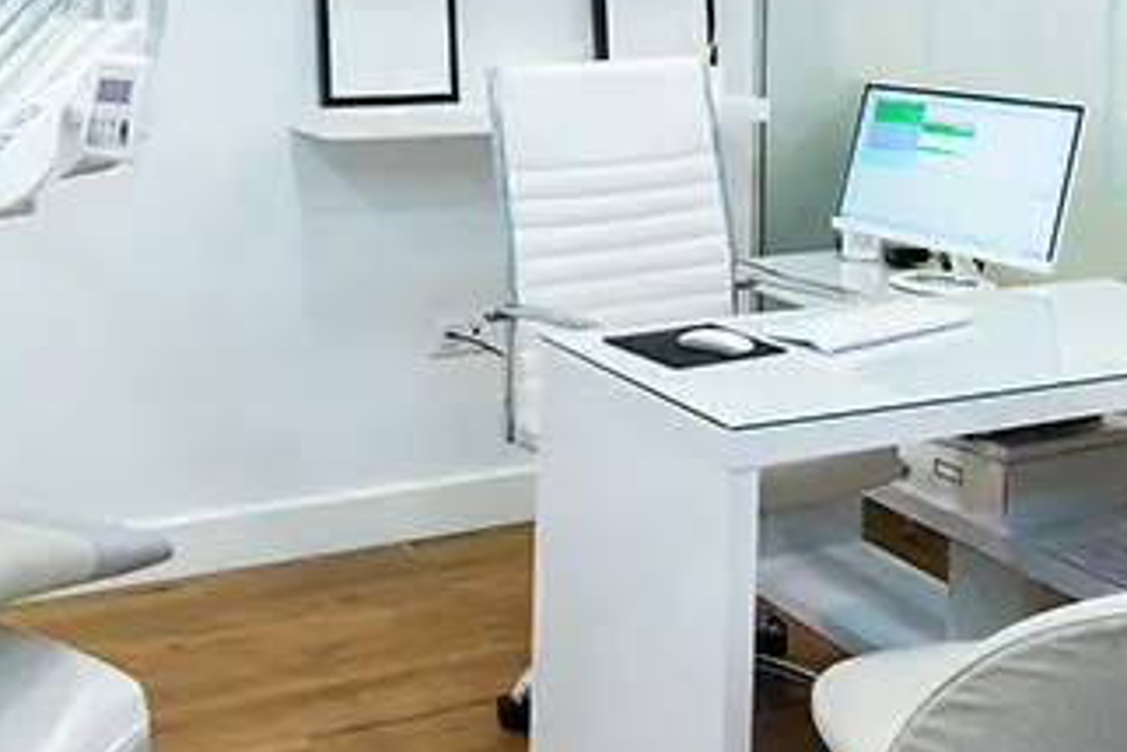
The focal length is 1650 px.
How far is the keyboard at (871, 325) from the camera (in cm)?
256.1
